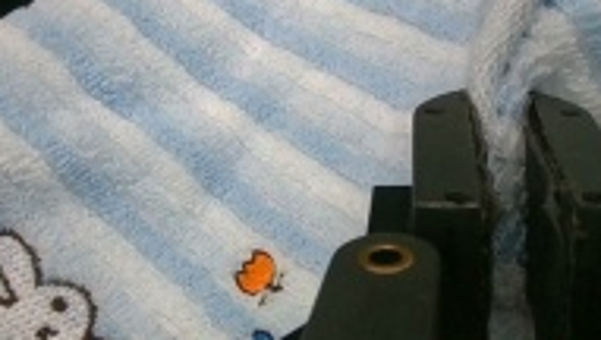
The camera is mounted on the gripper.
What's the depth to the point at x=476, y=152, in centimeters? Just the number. 8.7
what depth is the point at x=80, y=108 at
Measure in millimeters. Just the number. 149
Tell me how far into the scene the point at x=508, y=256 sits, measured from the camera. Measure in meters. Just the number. 0.091
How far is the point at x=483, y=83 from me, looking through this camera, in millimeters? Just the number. 105
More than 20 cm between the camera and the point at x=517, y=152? No.
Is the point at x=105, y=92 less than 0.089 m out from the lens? No.
